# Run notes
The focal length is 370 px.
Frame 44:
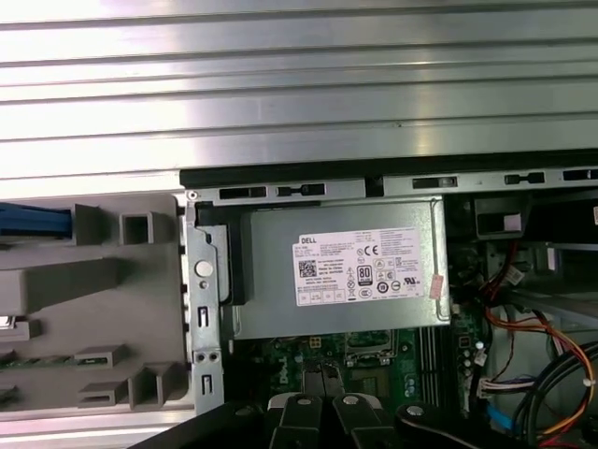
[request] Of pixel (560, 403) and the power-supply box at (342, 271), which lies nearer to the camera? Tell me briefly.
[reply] Going with the power-supply box at (342, 271).
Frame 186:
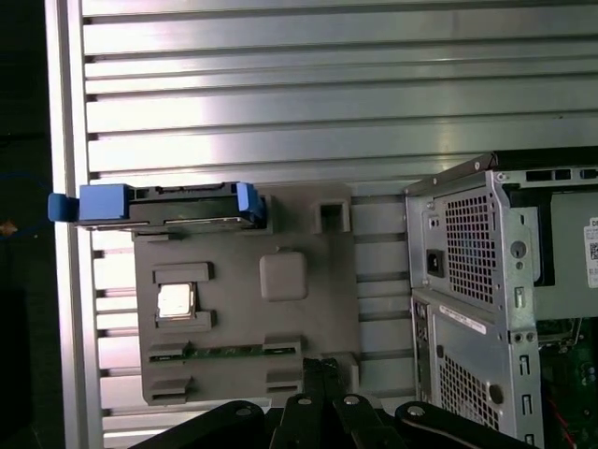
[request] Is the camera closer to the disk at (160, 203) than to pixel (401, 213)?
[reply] yes
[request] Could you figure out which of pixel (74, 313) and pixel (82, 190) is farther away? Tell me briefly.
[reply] My answer is pixel (74, 313).
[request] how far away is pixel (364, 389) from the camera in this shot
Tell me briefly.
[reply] I'd estimate 0.372 m.
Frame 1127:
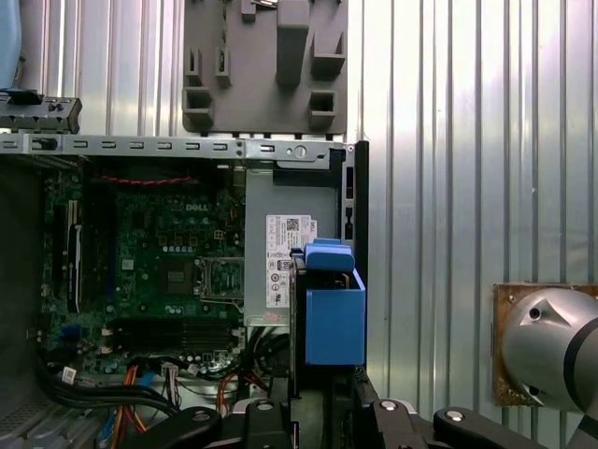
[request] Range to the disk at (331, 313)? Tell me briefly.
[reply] That's 0.121 m.
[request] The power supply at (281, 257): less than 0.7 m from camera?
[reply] yes
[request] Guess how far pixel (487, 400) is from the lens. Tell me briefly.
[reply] 0.478 m from the camera.
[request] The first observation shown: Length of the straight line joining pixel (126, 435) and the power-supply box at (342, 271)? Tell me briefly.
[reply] I'd say 0.310 m.
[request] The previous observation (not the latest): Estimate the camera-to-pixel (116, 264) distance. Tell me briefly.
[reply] 0.369 m or so.
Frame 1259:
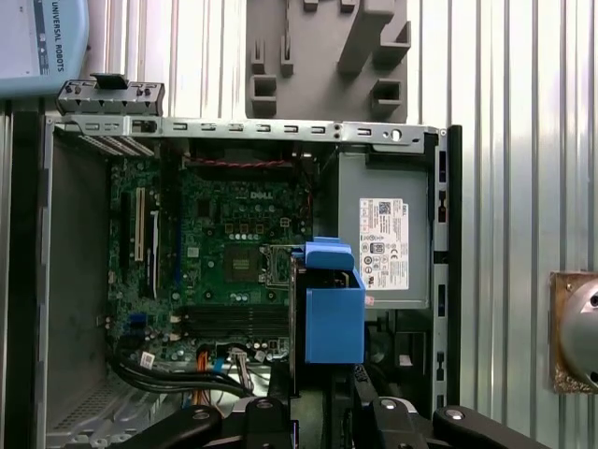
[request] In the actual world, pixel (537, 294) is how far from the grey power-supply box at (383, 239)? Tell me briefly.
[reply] I get 0.307 m.
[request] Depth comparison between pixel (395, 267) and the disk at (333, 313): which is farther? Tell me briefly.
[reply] Pixel (395, 267).
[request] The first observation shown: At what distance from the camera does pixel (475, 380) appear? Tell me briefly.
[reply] Pixel (475, 380) sits about 0.337 m away.
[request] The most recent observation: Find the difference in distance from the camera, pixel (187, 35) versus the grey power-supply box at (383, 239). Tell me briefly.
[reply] Roughly 0.149 m.
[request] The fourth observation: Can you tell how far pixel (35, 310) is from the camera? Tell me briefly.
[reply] Depth: 0.285 m.
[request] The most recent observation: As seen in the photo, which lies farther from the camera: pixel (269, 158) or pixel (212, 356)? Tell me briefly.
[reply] Pixel (212, 356), it's more distant.
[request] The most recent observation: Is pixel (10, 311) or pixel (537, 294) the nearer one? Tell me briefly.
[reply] Pixel (10, 311), by the look of it.
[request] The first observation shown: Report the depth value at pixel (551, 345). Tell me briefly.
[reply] 0.339 m from the camera.
